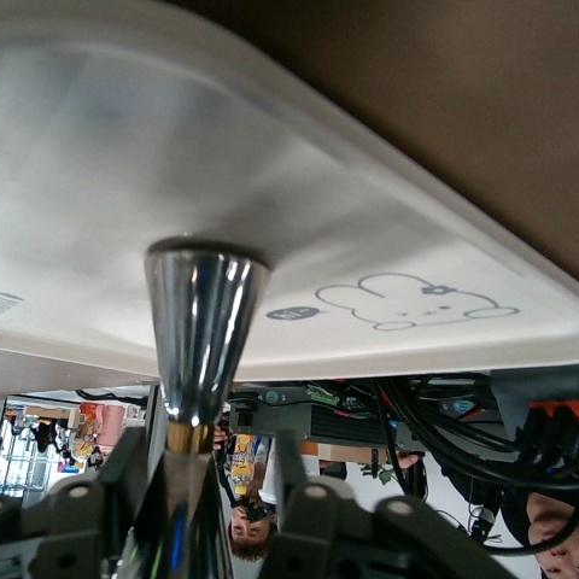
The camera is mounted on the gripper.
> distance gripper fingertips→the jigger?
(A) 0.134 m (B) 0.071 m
(B)
